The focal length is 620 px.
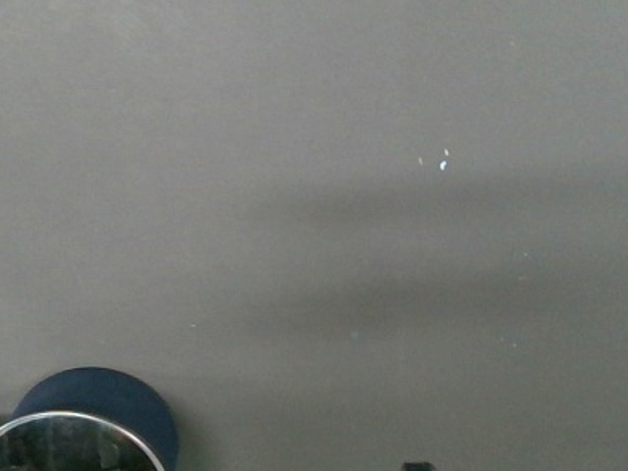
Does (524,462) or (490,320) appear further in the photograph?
(524,462)

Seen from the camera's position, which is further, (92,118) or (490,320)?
(490,320)

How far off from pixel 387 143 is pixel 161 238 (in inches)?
8.04

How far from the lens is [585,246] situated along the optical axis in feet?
1.827

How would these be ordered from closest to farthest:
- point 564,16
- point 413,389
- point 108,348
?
1. point 564,16
2. point 108,348
3. point 413,389

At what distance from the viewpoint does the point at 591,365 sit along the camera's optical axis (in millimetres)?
591

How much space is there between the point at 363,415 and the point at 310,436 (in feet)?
0.179

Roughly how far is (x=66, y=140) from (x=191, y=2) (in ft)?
0.485

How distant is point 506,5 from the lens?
0.495m

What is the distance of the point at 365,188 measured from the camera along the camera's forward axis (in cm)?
52.6

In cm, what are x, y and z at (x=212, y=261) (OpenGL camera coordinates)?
(-8.8, -2.2, -53.2)

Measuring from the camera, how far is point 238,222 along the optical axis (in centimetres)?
52.5

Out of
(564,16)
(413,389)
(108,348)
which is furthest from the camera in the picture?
(413,389)

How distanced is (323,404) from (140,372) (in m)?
0.173

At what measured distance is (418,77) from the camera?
50.5 cm

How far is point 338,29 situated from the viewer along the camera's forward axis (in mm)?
489

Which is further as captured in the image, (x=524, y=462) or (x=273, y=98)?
(x=524, y=462)

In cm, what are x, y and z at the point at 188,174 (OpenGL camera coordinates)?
(-10.4, 5.0, -51.0)

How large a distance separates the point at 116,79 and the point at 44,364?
265mm

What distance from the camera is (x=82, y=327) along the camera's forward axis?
21.26 inches

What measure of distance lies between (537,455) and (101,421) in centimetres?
41.5

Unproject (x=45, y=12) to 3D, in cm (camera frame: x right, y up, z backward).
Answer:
(-20.5, 17.0, -46.6)

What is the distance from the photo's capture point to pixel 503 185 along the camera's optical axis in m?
0.535
